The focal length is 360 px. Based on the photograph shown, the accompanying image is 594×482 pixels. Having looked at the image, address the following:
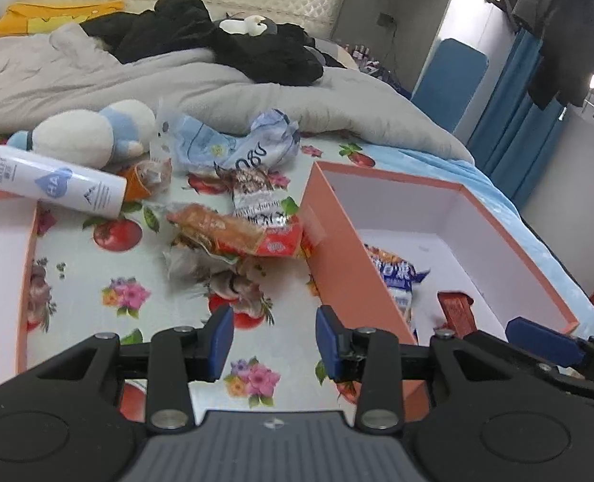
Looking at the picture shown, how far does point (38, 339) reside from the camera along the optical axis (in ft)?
0.94

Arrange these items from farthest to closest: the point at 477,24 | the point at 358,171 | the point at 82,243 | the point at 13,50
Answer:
the point at 477,24
the point at 13,50
the point at 358,171
the point at 82,243

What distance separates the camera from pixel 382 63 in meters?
2.05

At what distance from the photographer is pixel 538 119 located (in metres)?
1.83

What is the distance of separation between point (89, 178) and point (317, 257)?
31.8cm

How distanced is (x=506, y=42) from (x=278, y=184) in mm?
2231

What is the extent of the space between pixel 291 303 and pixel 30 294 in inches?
12.55

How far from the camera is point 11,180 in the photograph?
0.34 meters

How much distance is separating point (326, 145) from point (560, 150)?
2.01m

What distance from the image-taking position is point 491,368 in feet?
0.26

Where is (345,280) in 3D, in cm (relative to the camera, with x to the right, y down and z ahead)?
(5.4, 4.4, 39.5)

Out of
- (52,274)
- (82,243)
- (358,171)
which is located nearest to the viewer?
(52,274)

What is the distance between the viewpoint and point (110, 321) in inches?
13.27

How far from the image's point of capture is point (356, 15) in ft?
6.08

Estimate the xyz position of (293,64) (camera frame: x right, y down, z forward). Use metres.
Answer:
(-0.004, -0.467, 0.866)

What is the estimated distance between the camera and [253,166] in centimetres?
58.8

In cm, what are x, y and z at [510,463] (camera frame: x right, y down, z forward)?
(3.7, 3.8, 4.4)

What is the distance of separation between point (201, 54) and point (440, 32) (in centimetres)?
151.0

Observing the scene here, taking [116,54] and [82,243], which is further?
[116,54]

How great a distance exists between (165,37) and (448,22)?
1.60m

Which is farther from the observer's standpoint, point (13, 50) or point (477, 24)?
point (477, 24)

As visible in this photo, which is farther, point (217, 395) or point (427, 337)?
point (427, 337)

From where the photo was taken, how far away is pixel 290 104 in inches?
30.27
